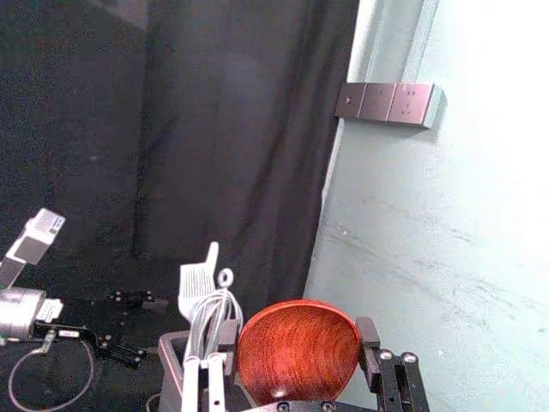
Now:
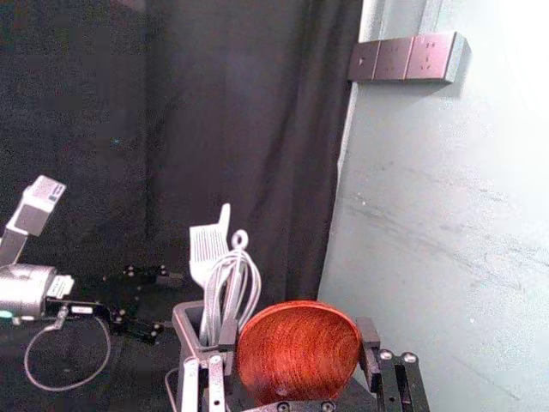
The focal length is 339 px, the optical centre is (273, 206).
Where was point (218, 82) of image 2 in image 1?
[212, 111]
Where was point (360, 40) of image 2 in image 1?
[348, 81]
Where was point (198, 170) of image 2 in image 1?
[187, 193]
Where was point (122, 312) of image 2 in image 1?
[108, 337]
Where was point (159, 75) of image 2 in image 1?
[156, 102]
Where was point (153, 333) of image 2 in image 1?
[137, 358]
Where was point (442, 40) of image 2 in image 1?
[422, 90]
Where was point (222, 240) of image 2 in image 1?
[209, 278]
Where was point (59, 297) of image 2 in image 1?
[48, 321]
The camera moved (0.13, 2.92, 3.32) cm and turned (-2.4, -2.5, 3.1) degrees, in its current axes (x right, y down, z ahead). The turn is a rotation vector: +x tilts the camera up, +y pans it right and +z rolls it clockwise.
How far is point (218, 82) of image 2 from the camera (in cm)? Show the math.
Same point in image 1: (212, 111)
Lens distortion: small
With the camera's turn undone = (212, 111) rotated by (2.4, 2.5, -3.1) degrees = (221, 99)
Parallax in y = 99 - 82 = 17 px
Pixels from centre = 99 - 206 = -107 px
Depth = (focal length * move down - pixels from centre * move ahead) / parallax = (339 * 2.92 - (-107) * 3.32) / 17 = (989.88 - (-355.24)) / 17 = 1345.12 / 17 = 79.1 cm
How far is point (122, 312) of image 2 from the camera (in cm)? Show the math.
Same point in image 1: (108, 337)
Lens distortion: small
With the camera's turn undone = (108, 337) rotated by (2.4, 2.5, -3.1) degrees = (135, 327)
Parallax in y = 327 - 312 = 15 px
Pixels from centre = 327 - 206 = 121 px
Depth = (focal length * move down - pixels from centre * move ahead) / parallax = (339 * 2.92 - 121 * 3.32) / 15 = (989.88 - 401.72) / 15 = 588.16 / 15 = 39.2 cm
